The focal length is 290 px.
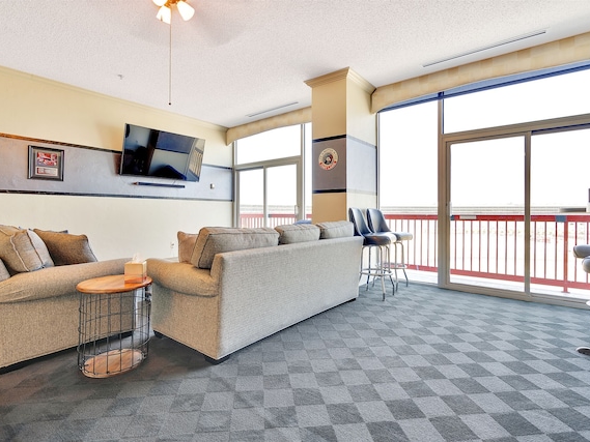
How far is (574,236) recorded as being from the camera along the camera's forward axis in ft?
11.7

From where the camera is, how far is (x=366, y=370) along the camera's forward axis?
6.15 feet

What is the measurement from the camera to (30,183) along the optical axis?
149 inches

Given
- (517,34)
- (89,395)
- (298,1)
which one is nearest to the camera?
(89,395)

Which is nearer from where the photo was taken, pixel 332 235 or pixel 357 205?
pixel 332 235

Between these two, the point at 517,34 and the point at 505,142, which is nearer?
the point at 517,34

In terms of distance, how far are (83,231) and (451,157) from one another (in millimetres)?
5474

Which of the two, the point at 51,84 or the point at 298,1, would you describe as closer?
the point at 298,1

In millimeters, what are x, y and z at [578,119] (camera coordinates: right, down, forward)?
(3073, -1106, 3219)

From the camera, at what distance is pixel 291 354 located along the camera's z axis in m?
2.06

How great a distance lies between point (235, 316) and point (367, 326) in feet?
4.20

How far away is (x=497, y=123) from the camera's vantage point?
12.1 feet

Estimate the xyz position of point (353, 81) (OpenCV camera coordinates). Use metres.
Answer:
(0.79, -1.93, 3.97)

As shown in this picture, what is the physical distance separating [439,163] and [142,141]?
15.1 ft

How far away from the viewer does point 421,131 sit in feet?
14.2

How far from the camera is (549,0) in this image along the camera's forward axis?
2575 millimetres

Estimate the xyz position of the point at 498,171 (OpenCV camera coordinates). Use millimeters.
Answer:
(2595, -637, 3754)

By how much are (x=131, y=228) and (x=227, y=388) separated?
13.3 feet

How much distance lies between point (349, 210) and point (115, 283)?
267cm

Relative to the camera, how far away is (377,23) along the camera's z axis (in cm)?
284

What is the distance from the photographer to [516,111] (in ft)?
11.8

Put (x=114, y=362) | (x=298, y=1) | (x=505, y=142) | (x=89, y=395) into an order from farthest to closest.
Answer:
(x=505, y=142) → (x=298, y=1) → (x=114, y=362) → (x=89, y=395)

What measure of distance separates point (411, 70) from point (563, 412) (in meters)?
3.77
